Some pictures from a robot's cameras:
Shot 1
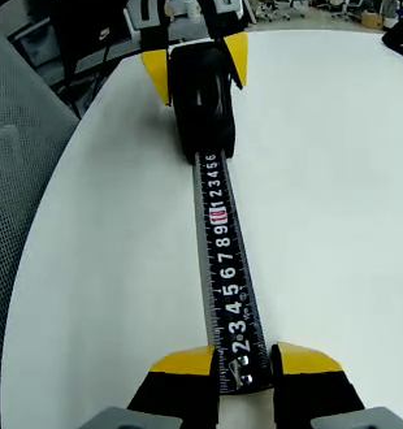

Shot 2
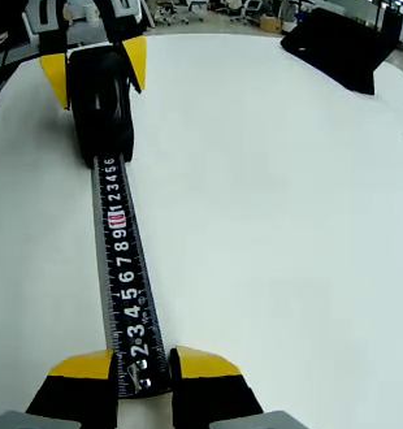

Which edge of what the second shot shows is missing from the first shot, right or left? Right
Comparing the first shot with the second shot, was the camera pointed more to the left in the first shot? Yes
